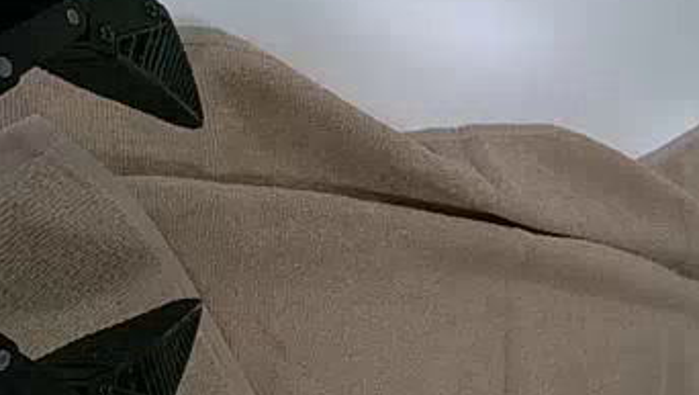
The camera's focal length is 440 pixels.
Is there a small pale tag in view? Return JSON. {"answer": false}
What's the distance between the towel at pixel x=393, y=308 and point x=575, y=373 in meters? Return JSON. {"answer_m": 0.179}
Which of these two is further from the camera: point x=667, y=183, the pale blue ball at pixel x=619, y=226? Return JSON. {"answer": null}
